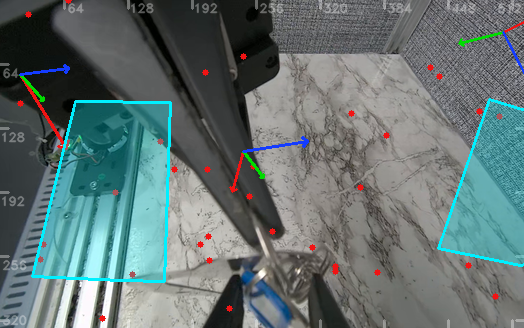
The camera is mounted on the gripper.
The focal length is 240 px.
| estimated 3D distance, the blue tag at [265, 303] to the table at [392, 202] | 43.6 centimeters |
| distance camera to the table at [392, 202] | 44.3 centimeters |
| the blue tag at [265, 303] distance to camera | 8.1 centimeters |
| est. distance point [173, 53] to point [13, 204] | 47.5 centimeters |
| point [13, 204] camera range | 38.9 centimeters |
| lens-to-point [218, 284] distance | 35.6 centimeters |
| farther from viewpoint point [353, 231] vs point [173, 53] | point [353, 231] |
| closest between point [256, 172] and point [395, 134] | point [256, 172] |
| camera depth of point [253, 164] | 6.5 centimeters |
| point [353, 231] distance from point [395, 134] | 25.8 centimeters |
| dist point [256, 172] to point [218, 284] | 33.4 centimeters |
